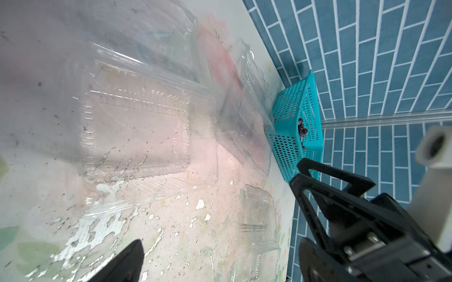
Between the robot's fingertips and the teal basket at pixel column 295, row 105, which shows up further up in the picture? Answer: In the picture, the teal basket at pixel column 295, row 105 appears further up.
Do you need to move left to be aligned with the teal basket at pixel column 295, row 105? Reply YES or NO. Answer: NO
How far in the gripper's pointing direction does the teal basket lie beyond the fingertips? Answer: Still 0.390m.
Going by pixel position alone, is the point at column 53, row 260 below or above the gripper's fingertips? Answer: In the image, the point at column 53, row 260 is below the gripper's fingertips.
